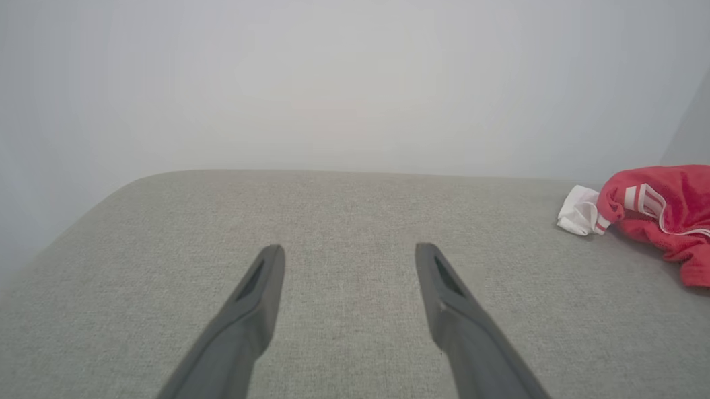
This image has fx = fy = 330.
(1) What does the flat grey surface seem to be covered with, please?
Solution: Woven fabric
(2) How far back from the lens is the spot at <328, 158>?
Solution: 670 millimeters.
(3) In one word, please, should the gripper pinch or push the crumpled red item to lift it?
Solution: Pinch
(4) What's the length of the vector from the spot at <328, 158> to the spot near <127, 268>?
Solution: 431 millimeters.
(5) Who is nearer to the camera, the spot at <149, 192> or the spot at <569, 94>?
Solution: The spot at <149, 192>.
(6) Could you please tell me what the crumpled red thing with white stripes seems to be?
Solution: It looks like a piece of clothing, perhaps a sports jacket.
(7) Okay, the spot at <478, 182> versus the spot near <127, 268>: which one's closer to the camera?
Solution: The spot near <127, 268>.
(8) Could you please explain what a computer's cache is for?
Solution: A cache keeps frequently used data close at hand so that it can be accessed more quickly.
